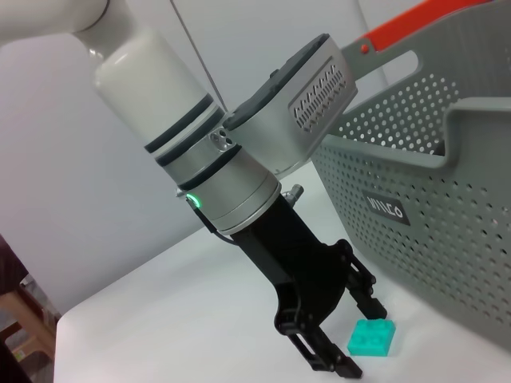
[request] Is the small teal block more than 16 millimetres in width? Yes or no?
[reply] Yes
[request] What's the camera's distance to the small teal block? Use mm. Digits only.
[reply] 381
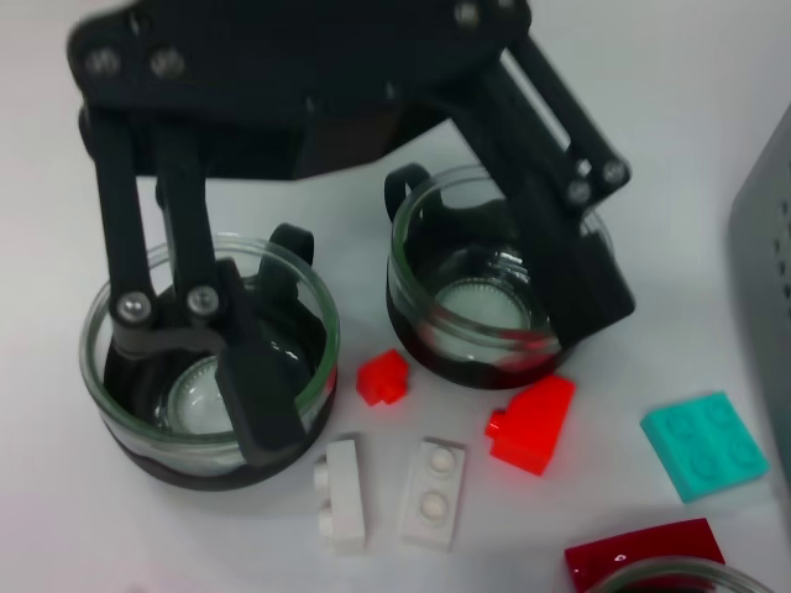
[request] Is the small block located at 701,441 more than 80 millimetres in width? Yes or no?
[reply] No
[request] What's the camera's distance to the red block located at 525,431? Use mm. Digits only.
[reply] 245
